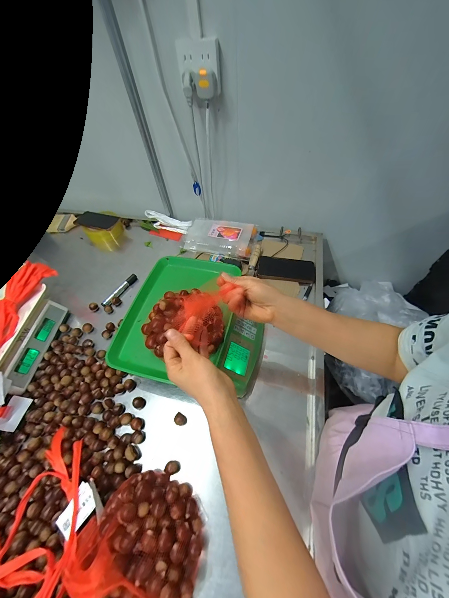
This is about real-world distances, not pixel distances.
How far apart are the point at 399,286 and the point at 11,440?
4.158ft

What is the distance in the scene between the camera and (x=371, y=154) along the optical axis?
0.565 m

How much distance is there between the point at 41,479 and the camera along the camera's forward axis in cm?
40.4

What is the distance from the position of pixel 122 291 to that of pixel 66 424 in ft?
1.139

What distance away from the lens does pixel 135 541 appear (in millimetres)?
331

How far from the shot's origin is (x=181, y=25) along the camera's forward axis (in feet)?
1.365

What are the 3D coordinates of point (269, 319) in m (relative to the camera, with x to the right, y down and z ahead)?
(0.072, 0.033, 0.350)

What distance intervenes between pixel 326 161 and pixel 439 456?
2.275 ft

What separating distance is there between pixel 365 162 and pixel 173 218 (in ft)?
1.959

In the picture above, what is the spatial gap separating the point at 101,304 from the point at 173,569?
555mm

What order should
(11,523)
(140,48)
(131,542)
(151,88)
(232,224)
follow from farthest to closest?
(232,224)
(151,88)
(140,48)
(11,523)
(131,542)

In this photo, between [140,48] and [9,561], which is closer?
[9,561]

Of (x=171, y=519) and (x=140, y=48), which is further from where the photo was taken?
(x=140, y=48)

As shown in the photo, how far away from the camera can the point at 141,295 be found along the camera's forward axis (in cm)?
50.2

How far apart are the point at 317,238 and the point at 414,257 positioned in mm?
397

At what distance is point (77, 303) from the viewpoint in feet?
2.139

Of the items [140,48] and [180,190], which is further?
[180,190]

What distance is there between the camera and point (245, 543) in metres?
0.198

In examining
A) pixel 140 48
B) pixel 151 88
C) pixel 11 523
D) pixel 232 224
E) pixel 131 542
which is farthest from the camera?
pixel 232 224

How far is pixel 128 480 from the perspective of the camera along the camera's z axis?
383 millimetres

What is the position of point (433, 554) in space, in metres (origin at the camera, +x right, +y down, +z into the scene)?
(0.136, 0.166, 0.143)

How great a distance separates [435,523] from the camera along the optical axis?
0.156 metres

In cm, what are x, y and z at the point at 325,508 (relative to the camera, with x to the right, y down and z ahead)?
(13.9, 28.9, 30.4)
